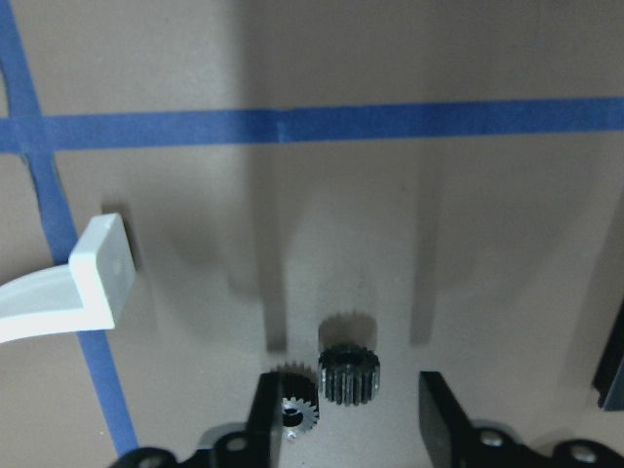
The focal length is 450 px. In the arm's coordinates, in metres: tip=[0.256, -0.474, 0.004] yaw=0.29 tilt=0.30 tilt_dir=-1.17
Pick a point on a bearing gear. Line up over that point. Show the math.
Bearing gear: pixel (349, 375)
Where the gripper would land: (349, 397)
Gap right in the image ≈ 0.000 m
Gap up in the image ≈ 0.013 m
Image right, in the arm's axes = (cos(yaw), sin(yaw)) = (cos(0.29), sin(0.29)) = (0.958, 0.286)
Image up, in the arm's axes = (-sin(yaw), cos(yaw)) = (-0.286, 0.958)
Move = gap right × image right + gap up × image up = 0.000 × (0.958, 0.286) + 0.013 × (-0.286, 0.958) = (-0.004, 0.012) m
Goal = tip + move = (0.256, -0.474) + (-0.004, 0.012) = (0.252, -0.462) m
Length of the move = √((-0.004)² + 0.012²) = 0.013 m
Lined up before the move (within 0.02 m)? 0.013 < 0.02, so yes
